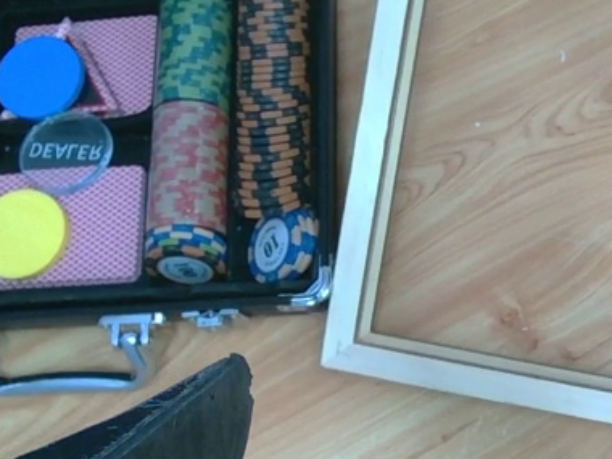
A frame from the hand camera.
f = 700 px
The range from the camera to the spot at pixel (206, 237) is 14.4 in.
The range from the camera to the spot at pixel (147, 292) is 14.4 in.
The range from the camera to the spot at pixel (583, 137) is 14.7 in.
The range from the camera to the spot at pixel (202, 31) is 15.7 in.
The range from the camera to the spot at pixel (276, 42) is 15.3 in.
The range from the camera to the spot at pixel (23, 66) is 17.5 in.
